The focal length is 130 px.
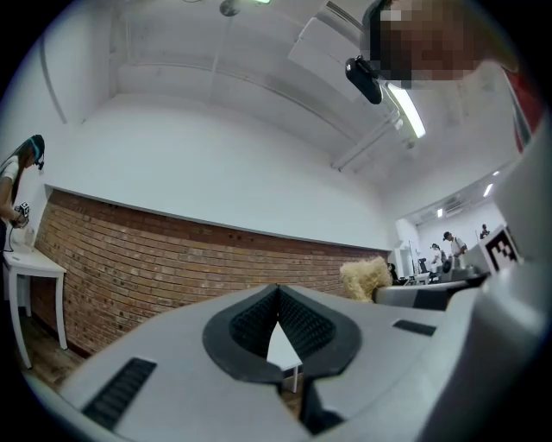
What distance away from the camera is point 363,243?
1.793m

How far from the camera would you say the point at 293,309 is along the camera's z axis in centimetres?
8.4

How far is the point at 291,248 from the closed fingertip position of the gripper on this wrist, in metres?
1.266

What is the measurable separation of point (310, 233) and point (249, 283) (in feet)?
2.563

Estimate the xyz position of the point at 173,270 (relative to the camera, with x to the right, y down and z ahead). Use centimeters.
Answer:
(-77.1, 37.4, 81.5)

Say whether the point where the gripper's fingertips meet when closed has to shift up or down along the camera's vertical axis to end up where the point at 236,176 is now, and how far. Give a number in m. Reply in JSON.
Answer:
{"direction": "up", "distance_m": 0.482}

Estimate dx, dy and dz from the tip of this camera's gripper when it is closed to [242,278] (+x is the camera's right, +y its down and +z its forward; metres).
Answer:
(-0.280, 0.426, 0.922)

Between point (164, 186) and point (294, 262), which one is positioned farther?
point (294, 262)

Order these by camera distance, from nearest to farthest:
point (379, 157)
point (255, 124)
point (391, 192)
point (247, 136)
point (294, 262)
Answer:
point (294, 262), point (247, 136), point (255, 124), point (379, 157), point (391, 192)

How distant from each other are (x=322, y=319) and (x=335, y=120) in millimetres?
2628

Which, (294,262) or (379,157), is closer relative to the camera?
(294,262)

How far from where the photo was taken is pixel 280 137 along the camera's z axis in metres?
1.724

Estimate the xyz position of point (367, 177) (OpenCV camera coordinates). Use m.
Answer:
(2.261, -1.080, 2.707)

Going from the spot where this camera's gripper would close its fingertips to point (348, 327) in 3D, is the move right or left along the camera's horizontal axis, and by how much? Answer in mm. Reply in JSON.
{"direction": "right", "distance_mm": 24}

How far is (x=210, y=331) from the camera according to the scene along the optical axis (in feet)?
0.138

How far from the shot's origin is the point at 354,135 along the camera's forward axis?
1.951 meters

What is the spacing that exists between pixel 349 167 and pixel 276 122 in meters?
1.755

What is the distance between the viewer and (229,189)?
1.100 m

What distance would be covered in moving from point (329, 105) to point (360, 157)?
3.693 ft

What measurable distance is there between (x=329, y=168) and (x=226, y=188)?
5.698 ft

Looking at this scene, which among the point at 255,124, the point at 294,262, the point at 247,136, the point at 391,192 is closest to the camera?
the point at 294,262

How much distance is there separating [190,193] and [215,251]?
513 millimetres

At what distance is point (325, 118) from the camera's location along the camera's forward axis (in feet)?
5.342

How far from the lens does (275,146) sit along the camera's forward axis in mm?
1590

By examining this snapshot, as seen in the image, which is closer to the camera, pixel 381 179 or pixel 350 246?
pixel 350 246

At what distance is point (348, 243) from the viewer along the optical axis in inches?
62.68

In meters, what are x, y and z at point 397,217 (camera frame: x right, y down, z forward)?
(2.855, -0.085, 2.400)
